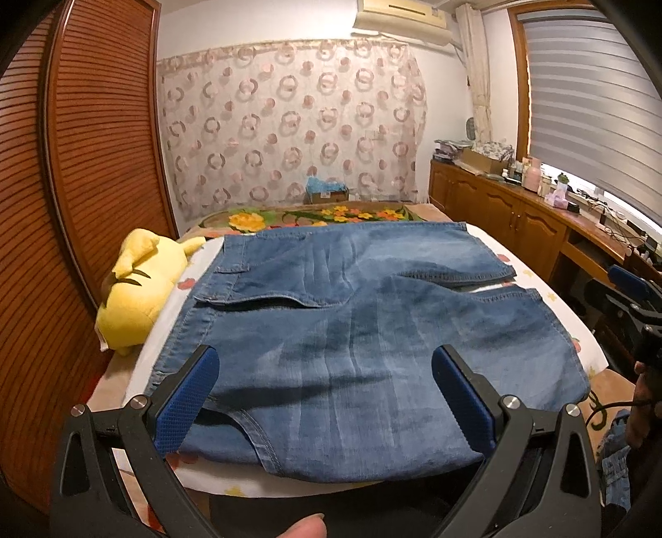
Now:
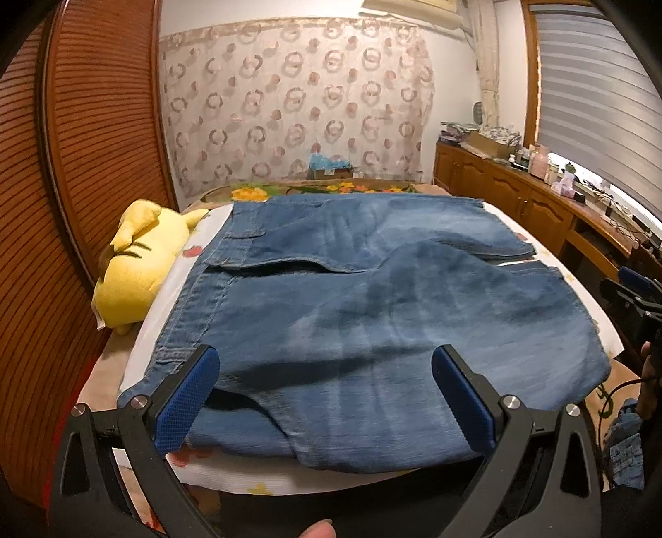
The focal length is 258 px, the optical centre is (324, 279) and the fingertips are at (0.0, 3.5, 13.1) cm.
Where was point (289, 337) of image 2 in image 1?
[259, 366]
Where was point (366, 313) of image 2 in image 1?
[327, 346]
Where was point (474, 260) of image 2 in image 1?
[442, 291]
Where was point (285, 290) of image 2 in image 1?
[260, 325]
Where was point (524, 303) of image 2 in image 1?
[494, 329]
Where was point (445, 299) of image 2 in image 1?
[408, 330]
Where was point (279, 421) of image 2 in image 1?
[249, 435]
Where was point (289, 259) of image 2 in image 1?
[266, 296]
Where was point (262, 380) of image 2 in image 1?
[236, 402]
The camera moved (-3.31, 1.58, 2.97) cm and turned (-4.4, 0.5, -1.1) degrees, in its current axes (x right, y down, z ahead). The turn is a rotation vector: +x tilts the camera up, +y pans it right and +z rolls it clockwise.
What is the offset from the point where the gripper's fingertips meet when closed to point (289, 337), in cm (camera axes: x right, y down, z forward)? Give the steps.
Same point in image 1: (259, 366)
Lens distortion: too large to triangulate
Depth ≈ 18.9 cm
Right of the camera ≈ -2.6 cm
Down from the camera ≈ 4.4 cm
From the fingertips = (right, down, depth) − fingertips = (-2.6, 4.4, 18.9) − (0.0, 3.5, 13.1) = (-2.6, 0.9, 5.8) cm
Would closing now pinch that exact spot? no
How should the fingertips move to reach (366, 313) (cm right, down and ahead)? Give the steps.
Same point in image 1: (327, 346)
Lens distortion: small
With the camera's turn undone = (327, 346) rotated by (4.4, -0.5, 1.1) degrees = (324, 325)
Parallax in x = 324 − 366 = -42 px
Pixels from centre = 324 − 324 = 0 px
Depth = (focal length × move right − pixels from centre × move ahead) ÷ parallax = (258 × (-3.31) − 0 × 2.97) ÷ (-42) = (-853.98 − 0) ÷ (-42) = -853.98 ÷ (-42) = 20.3 cm
Right of the camera = (x − centre x) × depth ÷ focal length = (366 − 324) × 20.3 ÷ 258 = 3.3 cm
Down from the camera = (y − centre y) × depth ÷ focal length = (313 − 279) × 20.3 ÷ 258 = 2.7 cm
From the fingertips = (right, down, depth) − fingertips = (3.3, 2.7, 20.3) − (0.0, 3.5, 13.1) = (3.3, -0.8, 7.2) cm
Would closing now pinch that exact spot? no
